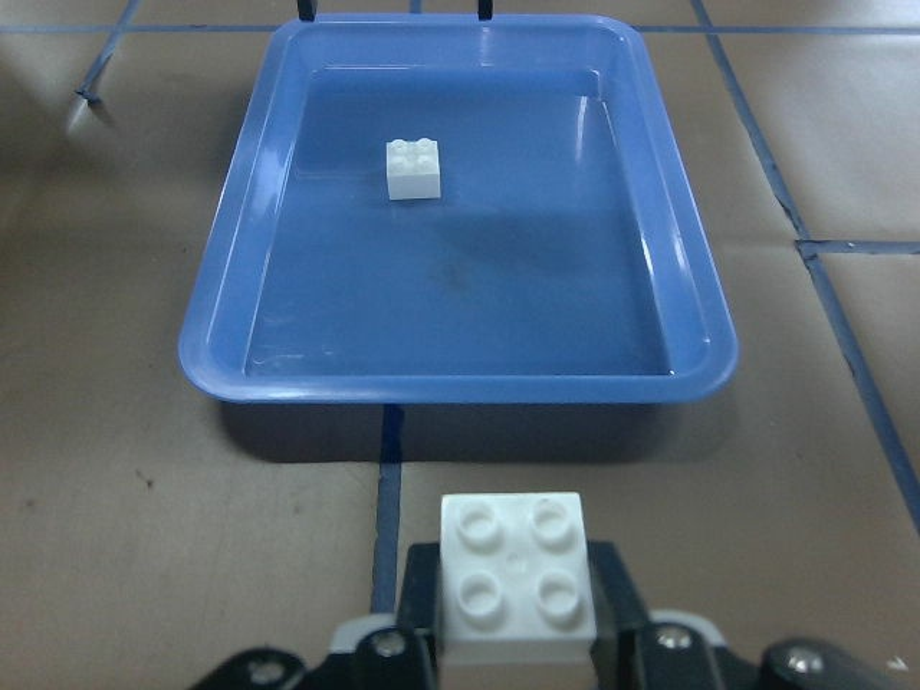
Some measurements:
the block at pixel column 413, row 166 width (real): 3.1 centimetres
